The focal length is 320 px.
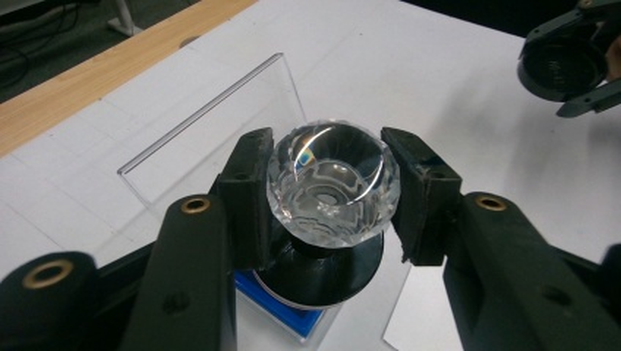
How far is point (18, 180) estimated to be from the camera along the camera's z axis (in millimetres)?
260

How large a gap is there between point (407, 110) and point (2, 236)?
1.198 feet

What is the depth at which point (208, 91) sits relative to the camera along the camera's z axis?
0.34 meters

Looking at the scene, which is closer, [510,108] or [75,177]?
[75,177]

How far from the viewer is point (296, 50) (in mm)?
395

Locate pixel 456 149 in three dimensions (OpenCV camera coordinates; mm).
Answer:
(142, -25, 309)

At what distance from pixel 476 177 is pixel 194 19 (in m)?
0.42

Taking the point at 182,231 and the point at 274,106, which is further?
the point at 274,106

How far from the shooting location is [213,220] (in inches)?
2.79

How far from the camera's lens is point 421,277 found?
0.758ft

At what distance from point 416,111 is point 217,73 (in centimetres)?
22.4

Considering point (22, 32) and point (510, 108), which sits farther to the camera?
point (22, 32)

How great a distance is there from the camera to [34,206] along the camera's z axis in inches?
9.70

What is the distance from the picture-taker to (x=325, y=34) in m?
0.42

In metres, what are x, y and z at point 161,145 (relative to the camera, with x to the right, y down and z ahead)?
(-0.082, -0.017, 0.174)

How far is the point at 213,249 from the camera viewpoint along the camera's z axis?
2.45 inches

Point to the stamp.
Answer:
(331, 192)

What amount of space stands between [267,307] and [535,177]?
0.877 feet
